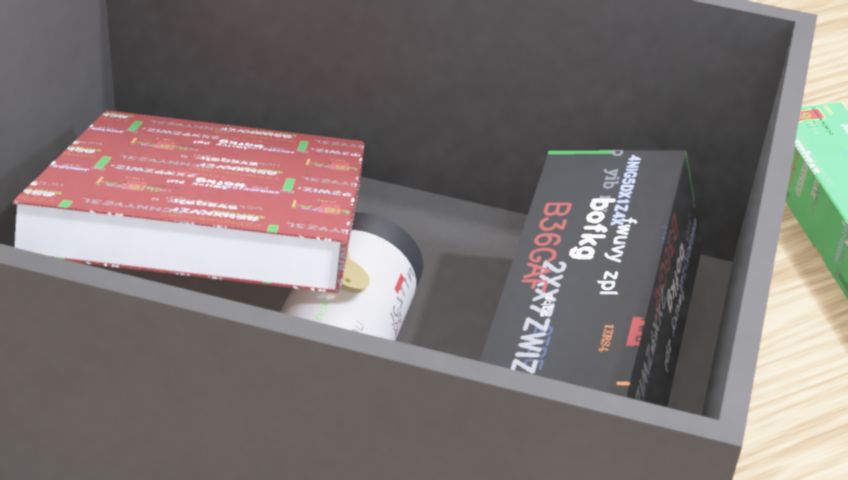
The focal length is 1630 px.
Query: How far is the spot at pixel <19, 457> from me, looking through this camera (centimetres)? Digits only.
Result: 74.1
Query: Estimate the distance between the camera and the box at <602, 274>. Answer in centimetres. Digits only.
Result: 78.8
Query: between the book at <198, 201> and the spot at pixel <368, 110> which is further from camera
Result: spot at pixel <368, 110>
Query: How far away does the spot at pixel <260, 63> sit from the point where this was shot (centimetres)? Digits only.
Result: 93.2
